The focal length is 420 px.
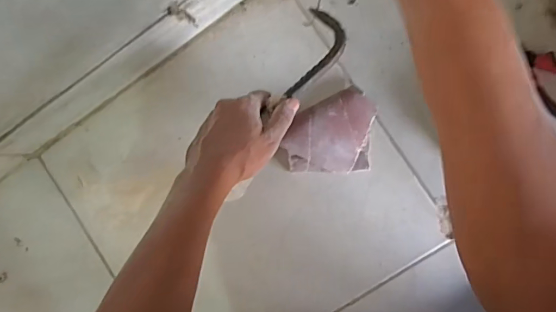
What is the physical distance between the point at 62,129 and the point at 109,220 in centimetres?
14.1

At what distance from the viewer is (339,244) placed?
52.2 centimetres

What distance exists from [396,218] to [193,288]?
26.9 centimetres

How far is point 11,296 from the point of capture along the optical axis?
574 millimetres

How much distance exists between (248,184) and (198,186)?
14.0 centimetres

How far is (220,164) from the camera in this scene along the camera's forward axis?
0.408m

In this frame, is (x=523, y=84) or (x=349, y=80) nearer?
(x=523, y=84)

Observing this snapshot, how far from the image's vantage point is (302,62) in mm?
534

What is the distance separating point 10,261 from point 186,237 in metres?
0.363

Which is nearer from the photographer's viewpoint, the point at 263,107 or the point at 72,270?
the point at 263,107

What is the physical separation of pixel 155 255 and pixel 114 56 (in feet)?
0.811

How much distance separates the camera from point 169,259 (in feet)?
1.181

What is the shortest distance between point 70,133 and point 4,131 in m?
0.100

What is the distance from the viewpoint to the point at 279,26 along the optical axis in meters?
0.539

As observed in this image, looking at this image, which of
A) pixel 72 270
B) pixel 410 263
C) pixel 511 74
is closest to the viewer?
pixel 511 74

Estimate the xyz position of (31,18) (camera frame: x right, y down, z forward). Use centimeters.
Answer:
(-20.3, -11.3, 34.8)

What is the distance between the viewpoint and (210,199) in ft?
1.302

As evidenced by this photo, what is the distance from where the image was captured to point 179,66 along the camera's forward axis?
1.820 ft

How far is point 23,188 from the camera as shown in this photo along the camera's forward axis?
57.7 centimetres

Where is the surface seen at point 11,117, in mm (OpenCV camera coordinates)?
(-288, -41, 456)

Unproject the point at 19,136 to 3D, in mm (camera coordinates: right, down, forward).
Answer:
(-309, -23, 503)

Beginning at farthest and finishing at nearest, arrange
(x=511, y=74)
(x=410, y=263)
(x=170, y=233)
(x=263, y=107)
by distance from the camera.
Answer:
(x=410, y=263), (x=263, y=107), (x=170, y=233), (x=511, y=74)

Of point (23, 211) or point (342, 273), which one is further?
point (23, 211)
